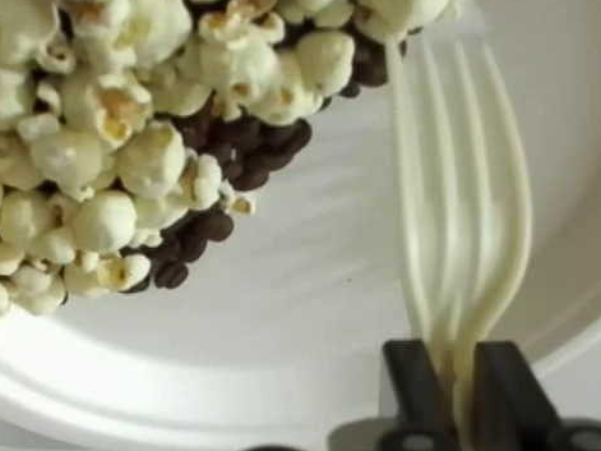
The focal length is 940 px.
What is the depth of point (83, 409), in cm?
26.7
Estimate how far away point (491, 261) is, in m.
0.17
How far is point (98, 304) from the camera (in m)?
0.26
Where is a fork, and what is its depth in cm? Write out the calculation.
Pixel: (460, 146)
Endpoints: (403, 256), (529, 247)
Size in pixels = √((529 - 403)² + (256 - 247)²) = 126 px
True size ≈ 2.3 cm
Depth = focal length · true size / size in pixels = 940 · 2.3 / 126 = 17.2 cm
